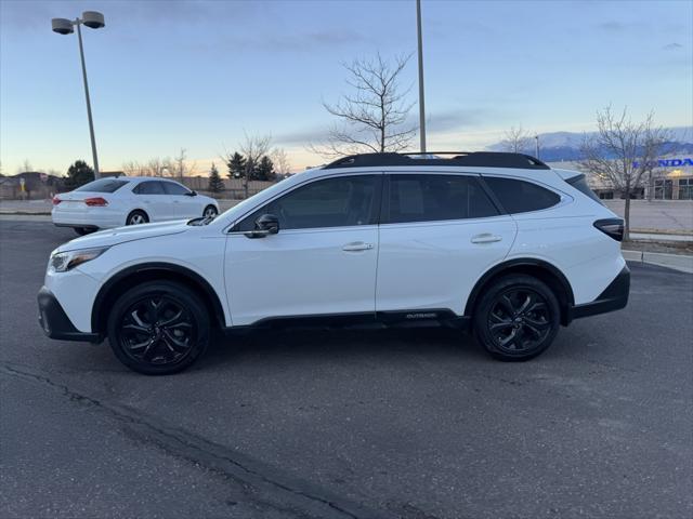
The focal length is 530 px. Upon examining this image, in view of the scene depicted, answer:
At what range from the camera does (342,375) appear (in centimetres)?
443

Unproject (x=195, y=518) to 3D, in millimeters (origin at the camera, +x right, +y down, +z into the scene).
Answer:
(-734, 1259, 2596)

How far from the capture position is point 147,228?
4719mm

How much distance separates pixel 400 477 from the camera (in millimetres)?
2951

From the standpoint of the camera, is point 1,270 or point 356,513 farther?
point 1,270

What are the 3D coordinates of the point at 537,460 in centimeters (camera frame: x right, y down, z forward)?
(112, 118, 313)

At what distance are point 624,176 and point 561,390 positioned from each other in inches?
461

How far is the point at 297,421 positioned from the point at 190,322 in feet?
4.39

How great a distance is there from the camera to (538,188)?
4816 millimetres

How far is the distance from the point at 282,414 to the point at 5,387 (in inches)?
88.1

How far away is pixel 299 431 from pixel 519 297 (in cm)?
239

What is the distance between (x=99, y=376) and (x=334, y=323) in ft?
6.48

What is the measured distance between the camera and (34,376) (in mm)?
4375

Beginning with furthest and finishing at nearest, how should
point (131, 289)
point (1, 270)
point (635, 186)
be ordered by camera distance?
1. point (635, 186)
2. point (1, 270)
3. point (131, 289)

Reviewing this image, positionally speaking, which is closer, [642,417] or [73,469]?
[73,469]

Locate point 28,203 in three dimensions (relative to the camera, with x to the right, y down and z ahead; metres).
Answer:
(-27.83, -4.88, 46.81)

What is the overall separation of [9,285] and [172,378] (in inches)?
202

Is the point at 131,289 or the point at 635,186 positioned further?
the point at 635,186

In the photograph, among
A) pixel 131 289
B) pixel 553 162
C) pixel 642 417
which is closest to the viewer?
pixel 642 417

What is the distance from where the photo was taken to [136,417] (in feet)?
12.0

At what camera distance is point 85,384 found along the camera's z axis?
4227 millimetres

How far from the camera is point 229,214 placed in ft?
14.7

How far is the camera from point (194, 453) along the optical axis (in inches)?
126
